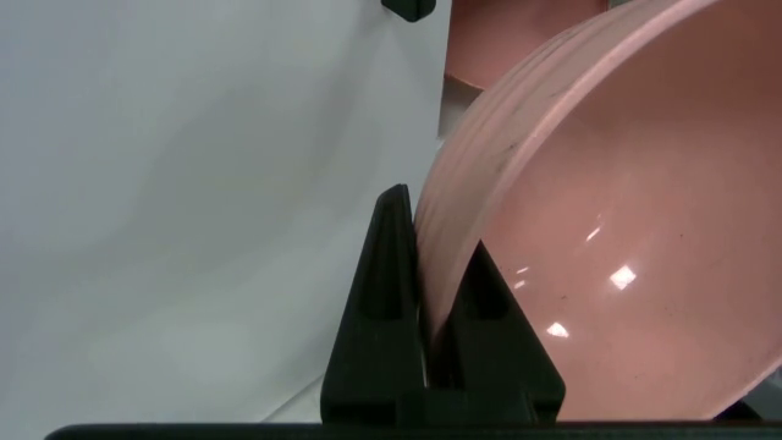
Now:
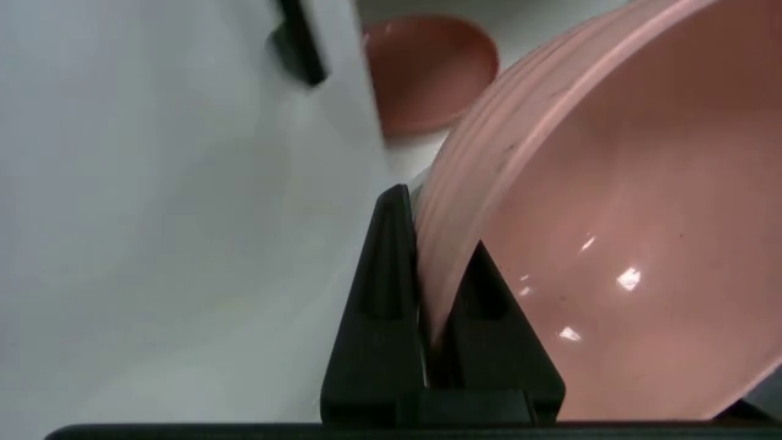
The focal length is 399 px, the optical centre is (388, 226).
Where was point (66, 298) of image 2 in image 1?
[117, 227]
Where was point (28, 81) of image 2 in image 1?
out of view
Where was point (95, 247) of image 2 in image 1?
[157, 175]
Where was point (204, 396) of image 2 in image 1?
[220, 349]
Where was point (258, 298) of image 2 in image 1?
[292, 254]
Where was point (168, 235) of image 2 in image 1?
[228, 172]
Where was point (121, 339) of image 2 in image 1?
[159, 279]
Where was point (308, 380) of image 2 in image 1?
[314, 344]
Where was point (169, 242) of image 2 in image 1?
[227, 180]
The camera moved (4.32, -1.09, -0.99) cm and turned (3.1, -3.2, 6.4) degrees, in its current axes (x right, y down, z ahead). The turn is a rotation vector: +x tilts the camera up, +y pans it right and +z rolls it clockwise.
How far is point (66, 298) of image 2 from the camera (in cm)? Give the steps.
In image 1: (117, 227)
Lens distortion: small
Without the rotation = (117, 227) rotated by (-3.1, 3.2, -6.4) degrees = (150, 276)
Shift in x = 150 - 66 = 84 px
Pixels from centre = 150 - 388 = -238 px
Depth = (focal length * move right - pixels from centre * move ahead) / shift = (399 * 4.32 - (-238) * (-0.99)) / 84 = (1723.68 - 235.62) / 84 = 1488.06 / 84 = 17.7 cm
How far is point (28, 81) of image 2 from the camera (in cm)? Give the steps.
In image 1: out of view, so can't triangulate
Estimated depth ≈ 12.5 cm
